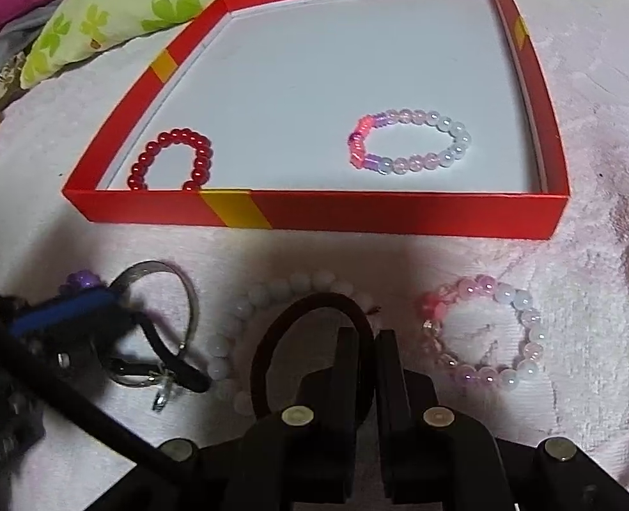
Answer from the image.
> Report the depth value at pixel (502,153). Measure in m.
0.171 meters.
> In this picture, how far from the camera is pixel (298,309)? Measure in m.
0.151 meters.
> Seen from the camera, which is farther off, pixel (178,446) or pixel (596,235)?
Pixel (596,235).
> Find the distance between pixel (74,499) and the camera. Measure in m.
0.143 meters.
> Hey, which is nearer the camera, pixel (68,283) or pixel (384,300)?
Pixel (384,300).
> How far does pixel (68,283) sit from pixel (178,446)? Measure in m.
0.176 meters.
